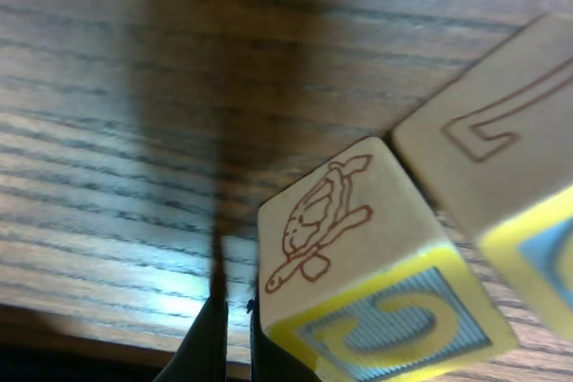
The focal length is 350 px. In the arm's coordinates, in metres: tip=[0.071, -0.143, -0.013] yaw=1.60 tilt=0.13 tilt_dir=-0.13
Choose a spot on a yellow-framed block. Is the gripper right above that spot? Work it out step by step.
Yellow-framed block: at (440, 258)
Going straight down, the gripper lands at: (232, 309)
Gap right in the picture: about 0.031 m
Gap up in the picture: about 0.046 m
Picture right, in the arm's axes = (cos(yaw), sin(yaw)) = (cos(1.60), sin(1.60)) = (-0.029, 1.000)
Picture up, in the arm's axes = (-sin(yaw), cos(yaw)) = (-1.000, -0.029)
Move = gap right * picture right + gap up * picture up = 0.031 * (-0.029, 1.000) + 0.046 * (-1.000, -0.029) = (-0.047, 0.030) m
Target = tip + move = (0.071, -0.143) + (-0.047, 0.030) = (0.024, -0.113) m
Distance to move = sqrt((-0.047)^2 + 0.030^2) = 0.056 m
Lined up (within 0.02 m)? 0.056 >= 0.02, so no
